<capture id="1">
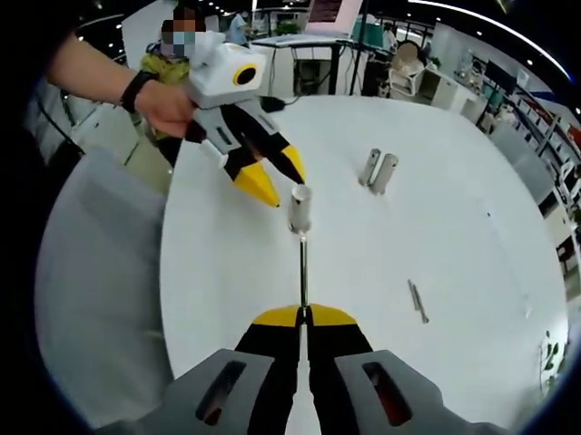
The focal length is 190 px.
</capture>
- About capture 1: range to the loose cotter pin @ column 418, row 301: 18.4 cm
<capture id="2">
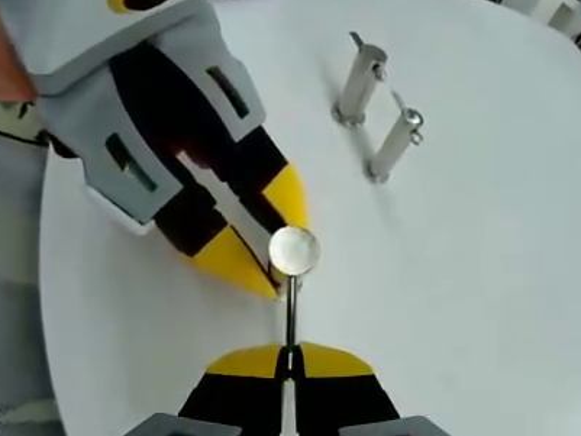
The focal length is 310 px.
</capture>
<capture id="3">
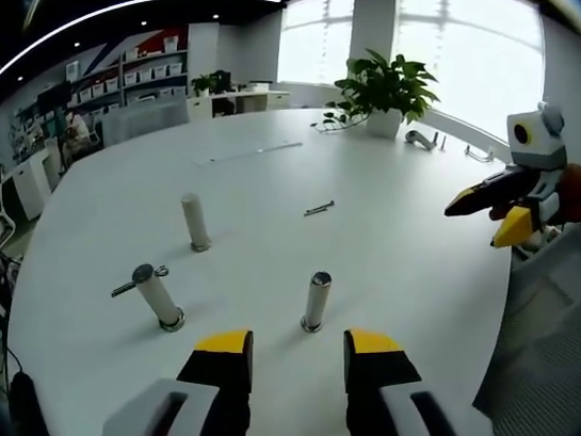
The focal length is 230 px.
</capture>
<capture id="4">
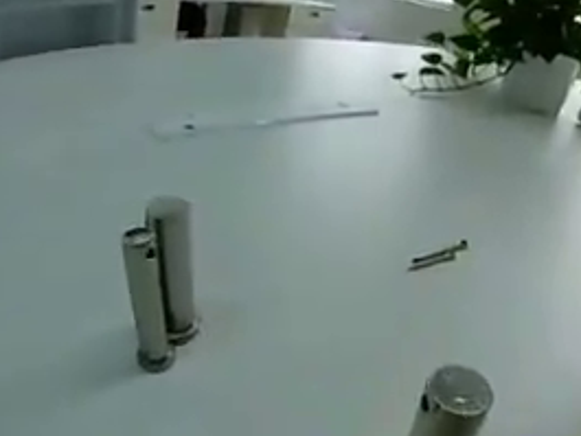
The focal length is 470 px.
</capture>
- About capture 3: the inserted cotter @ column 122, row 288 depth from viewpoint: 12.5 cm
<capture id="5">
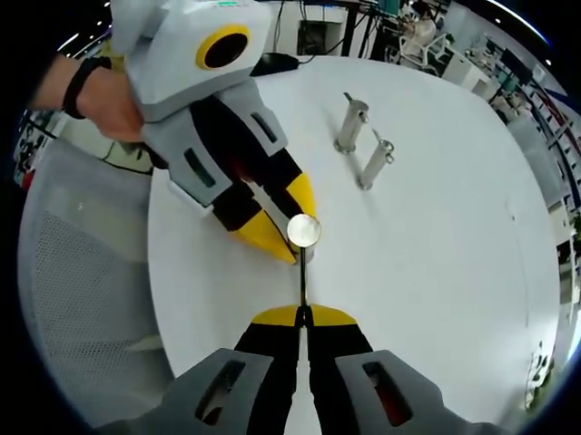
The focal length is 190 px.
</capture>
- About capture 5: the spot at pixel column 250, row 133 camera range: 11.2 cm
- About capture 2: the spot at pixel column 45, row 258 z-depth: 15.9 cm
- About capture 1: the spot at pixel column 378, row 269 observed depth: 20.8 cm
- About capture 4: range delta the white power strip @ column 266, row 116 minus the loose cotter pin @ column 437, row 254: 22.7 cm
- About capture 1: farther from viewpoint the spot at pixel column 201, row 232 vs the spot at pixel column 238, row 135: The spot at pixel column 201, row 232
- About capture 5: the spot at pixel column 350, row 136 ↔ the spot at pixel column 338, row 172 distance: 4.3 cm
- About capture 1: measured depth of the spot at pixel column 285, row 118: 38.0 cm
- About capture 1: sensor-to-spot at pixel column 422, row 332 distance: 16.3 cm
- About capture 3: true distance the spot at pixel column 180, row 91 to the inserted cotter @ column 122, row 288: 528.0 cm
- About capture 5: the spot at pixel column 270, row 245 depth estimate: 11.6 cm
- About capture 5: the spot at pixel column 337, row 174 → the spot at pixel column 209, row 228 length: 14.3 cm
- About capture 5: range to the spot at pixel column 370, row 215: 18.5 cm
